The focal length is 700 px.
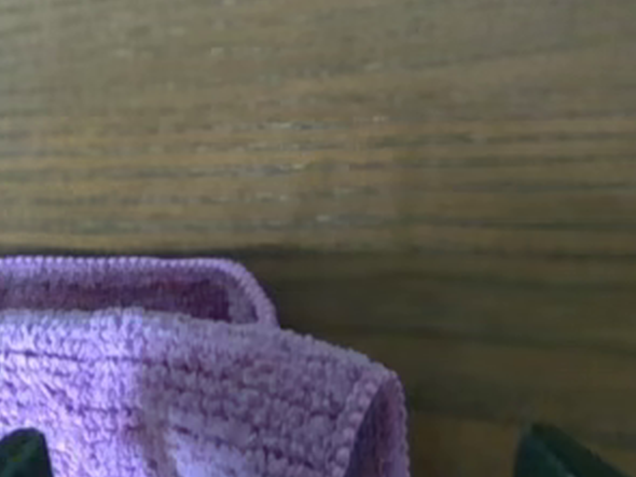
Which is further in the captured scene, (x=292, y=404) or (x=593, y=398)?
(x=593, y=398)

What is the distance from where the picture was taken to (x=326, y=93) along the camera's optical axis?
165 millimetres

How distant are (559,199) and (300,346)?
0.069m

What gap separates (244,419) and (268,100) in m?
0.089

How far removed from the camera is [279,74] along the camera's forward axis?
16.9cm

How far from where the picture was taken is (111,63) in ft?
0.603

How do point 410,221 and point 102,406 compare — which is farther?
point 410,221

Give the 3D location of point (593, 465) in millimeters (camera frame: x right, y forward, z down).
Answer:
(31, 82, 26)

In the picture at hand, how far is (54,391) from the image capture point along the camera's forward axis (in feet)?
0.400

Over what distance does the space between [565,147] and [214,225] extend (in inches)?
3.09

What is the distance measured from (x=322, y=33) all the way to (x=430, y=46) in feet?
0.087

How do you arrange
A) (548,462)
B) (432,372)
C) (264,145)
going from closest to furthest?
(548,462)
(432,372)
(264,145)

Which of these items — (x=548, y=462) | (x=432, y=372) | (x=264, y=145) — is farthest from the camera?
(x=264, y=145)

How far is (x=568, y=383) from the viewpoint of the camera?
13.5 centimetres

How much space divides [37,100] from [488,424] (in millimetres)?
141

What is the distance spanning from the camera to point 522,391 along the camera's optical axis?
13.7cm

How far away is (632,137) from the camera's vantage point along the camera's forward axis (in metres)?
0.144

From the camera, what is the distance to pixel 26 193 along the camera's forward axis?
179 mm

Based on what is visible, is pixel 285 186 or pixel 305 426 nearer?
pixel 305 426

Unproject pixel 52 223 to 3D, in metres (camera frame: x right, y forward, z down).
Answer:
(-0.068, 0.175, -0.004)

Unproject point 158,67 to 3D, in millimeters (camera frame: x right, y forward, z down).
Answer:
(-42, 180, -44)

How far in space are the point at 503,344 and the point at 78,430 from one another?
0.081 meters

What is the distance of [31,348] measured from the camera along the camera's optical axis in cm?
12.5
